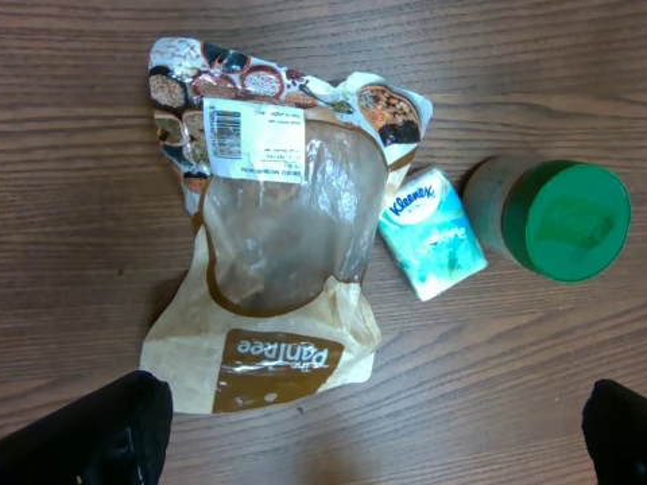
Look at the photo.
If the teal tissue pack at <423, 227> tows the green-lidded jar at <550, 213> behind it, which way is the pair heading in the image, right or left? left
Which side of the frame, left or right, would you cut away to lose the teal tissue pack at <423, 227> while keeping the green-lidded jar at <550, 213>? left
